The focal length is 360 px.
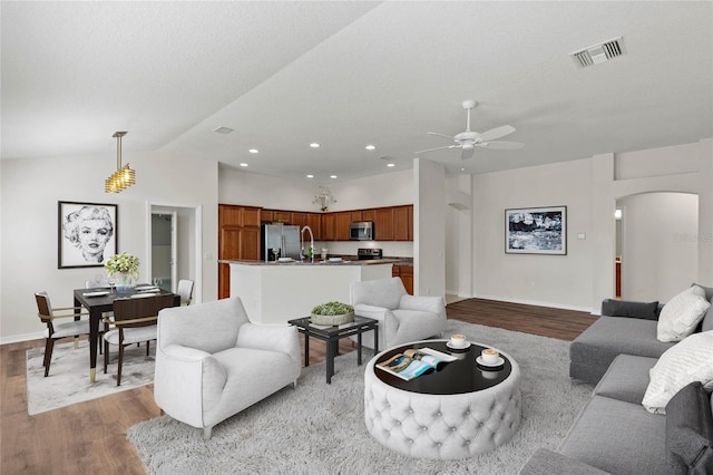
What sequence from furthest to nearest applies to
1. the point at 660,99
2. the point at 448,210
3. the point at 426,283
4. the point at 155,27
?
1. the point at 448,210
2. the point at 426,283
3. the point at 660,99
4. the point at 155,27

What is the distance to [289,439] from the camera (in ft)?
7.79

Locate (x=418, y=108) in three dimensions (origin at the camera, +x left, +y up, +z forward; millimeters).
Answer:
(-694, 1444, 4035)

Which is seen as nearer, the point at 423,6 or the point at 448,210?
the point at 423,6

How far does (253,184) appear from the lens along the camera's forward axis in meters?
8.14

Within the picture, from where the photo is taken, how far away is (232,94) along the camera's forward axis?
361 cm

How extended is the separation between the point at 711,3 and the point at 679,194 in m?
5.31

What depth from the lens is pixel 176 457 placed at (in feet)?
7.14

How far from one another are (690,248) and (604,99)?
412 cm

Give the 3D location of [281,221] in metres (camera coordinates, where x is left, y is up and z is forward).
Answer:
(1.75, 0.38, 8.37)

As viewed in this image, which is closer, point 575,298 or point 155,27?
point 155,27

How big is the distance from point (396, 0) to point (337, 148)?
12.2ft

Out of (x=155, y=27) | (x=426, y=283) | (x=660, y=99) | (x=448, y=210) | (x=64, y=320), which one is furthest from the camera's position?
(x=448, y=210)

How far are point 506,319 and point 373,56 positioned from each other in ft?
15.6

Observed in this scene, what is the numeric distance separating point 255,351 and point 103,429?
1.13m

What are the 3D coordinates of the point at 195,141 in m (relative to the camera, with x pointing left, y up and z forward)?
(2.41, 1.44, 5.38)

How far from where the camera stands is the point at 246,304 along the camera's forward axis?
18.7 feet

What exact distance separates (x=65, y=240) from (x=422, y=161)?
5.76 metres

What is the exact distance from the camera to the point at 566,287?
6867mm

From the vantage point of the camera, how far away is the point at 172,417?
104 inches

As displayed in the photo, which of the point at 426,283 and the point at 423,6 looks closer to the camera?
the point at 423,6

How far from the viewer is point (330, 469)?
6.79ft

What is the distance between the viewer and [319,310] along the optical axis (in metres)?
3.61
